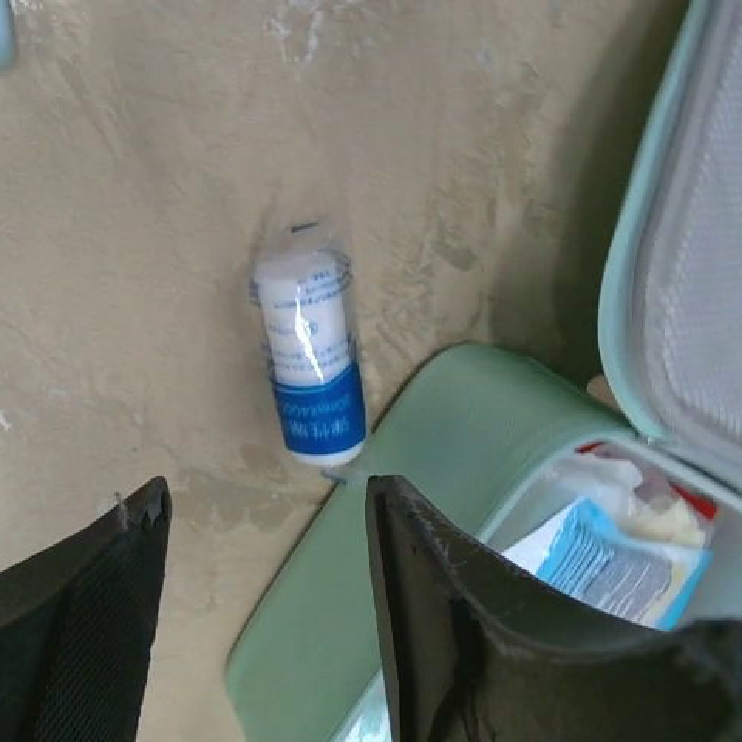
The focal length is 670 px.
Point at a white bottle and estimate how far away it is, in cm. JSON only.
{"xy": [303, 271], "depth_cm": 22.3}
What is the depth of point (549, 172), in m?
0.275
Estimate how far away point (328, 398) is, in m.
0.245
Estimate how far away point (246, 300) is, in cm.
25.1
